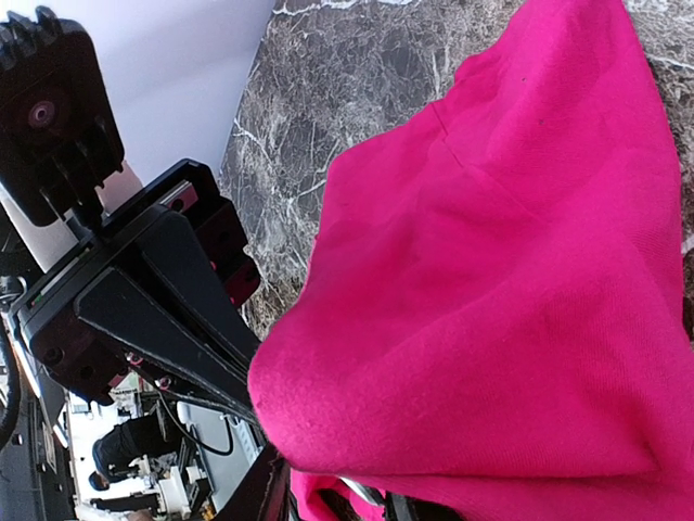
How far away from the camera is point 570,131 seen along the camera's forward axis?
9.9 cm

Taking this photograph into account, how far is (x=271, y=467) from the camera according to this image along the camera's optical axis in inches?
2.93

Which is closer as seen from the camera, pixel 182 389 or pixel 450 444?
pixel 450 444

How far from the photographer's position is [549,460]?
2.47 inches

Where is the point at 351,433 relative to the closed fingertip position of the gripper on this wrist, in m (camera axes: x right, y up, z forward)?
(0.003, 0.015, -0.021)

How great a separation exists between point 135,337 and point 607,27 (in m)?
0.193

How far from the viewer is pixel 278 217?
363mm

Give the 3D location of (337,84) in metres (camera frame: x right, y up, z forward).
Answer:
(0.001, 0.142, 0.276)

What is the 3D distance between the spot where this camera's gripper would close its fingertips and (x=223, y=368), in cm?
3.9

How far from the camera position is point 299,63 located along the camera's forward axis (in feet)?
1.080

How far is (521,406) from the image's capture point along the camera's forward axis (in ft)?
0.222

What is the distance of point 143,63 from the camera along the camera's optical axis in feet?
1.286

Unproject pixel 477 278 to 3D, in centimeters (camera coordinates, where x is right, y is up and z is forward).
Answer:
(3.6, -0.4, 9.0)

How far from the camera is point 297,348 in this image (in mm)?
90

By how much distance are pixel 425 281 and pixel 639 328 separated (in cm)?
5.6

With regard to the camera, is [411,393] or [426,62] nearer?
[411,393]

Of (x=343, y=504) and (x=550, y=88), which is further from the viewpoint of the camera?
(x=343, y=504)

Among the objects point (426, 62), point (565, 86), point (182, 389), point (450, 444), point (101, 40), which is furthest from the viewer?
point (101, 40)

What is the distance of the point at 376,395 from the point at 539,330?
0.124 feet

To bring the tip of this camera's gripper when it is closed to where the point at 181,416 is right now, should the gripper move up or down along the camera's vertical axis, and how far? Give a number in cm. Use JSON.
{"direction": "down", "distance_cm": 31.4}

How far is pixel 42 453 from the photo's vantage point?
3.562m

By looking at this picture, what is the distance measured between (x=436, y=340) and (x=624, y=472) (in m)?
0.060

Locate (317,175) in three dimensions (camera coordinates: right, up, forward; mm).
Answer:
(-16, 71, 302)

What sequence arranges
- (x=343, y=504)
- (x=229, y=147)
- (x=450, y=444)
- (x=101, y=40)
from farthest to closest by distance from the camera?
(x=229, y=147) → (x=101, y=40) → (x=343, y=504) → (x=450, y=444)

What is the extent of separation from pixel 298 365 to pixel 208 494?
85.8 cm

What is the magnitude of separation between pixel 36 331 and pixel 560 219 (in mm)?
160

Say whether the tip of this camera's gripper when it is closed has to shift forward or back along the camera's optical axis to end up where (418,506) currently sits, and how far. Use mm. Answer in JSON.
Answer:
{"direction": "back", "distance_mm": 33}
